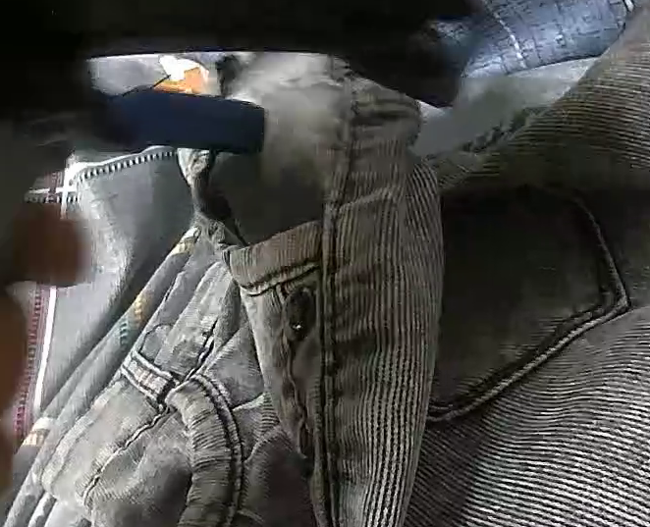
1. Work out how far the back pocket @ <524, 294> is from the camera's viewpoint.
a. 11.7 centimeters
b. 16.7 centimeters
b
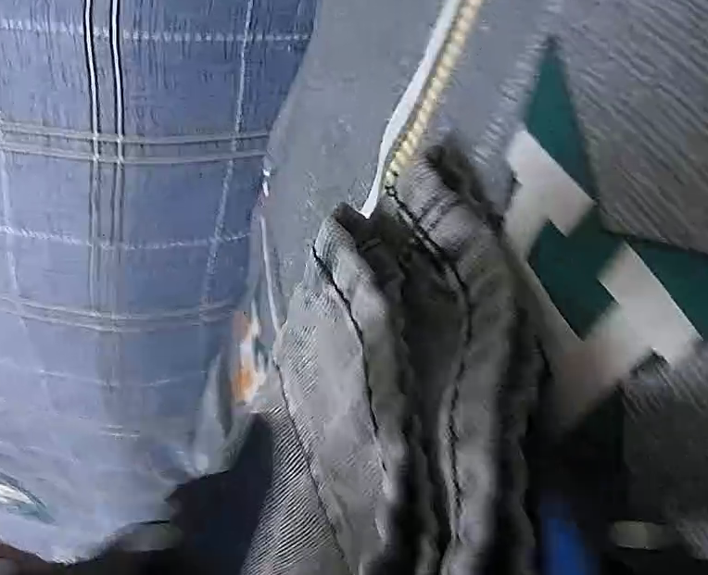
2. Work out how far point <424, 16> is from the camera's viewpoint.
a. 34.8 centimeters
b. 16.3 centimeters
b
